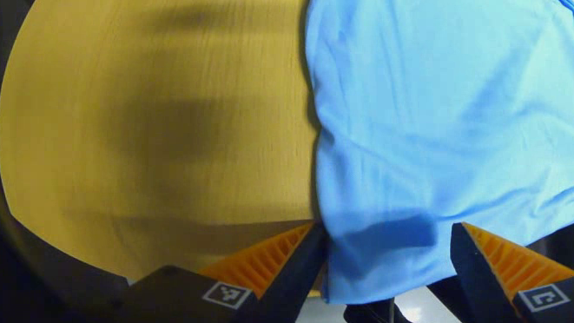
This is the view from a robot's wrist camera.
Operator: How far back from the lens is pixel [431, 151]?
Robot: around 0.147 m
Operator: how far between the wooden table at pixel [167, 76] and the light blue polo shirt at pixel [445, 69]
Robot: around 0.181 m
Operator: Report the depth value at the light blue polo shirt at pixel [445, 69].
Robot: around 0.153 m
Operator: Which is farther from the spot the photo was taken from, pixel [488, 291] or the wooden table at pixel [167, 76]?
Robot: the wooden table at pixel [167, 76]
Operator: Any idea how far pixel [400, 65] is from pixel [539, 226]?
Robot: around 0.173 m
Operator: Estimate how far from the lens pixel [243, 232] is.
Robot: around 0.151 m
